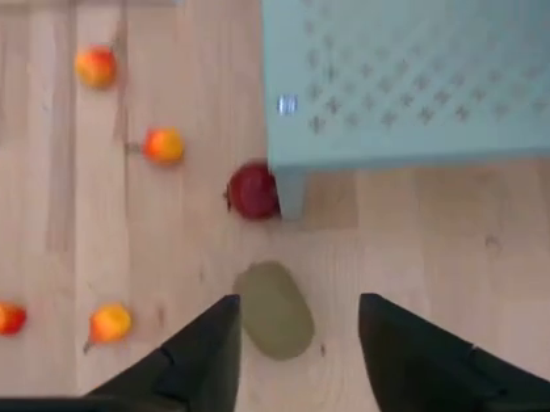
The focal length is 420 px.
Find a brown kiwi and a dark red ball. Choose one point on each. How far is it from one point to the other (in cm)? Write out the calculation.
Brown kiwi: at (275, 310), depth ≈ 29.7 cm
Dark red ball: at (255, 192), depth ≈ 31.0 cm
Offset in the image plane ≈ 8.5 cm
Depth offset = 31.0 - 29.7 = 1.3 cm
Straight-line distance = √(offset in the image plane² + depth offset²) = √(8.5² + 1.3²) = 8.6 cm
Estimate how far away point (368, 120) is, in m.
0.190
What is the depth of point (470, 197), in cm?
33.0
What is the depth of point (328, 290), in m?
0.331
